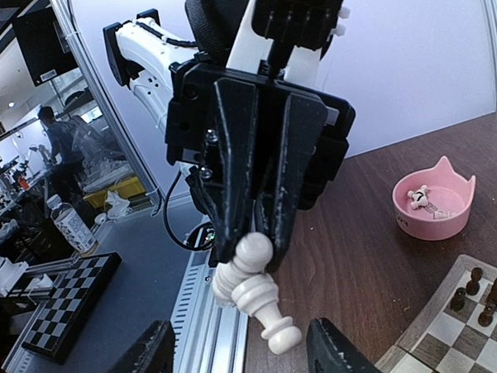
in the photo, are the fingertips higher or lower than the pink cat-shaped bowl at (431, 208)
lower
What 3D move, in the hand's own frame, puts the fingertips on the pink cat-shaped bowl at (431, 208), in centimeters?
right 29.4, down 8.9 and forward 24.9
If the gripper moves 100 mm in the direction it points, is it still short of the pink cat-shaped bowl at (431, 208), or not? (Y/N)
Y
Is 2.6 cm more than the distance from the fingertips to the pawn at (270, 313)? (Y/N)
Y
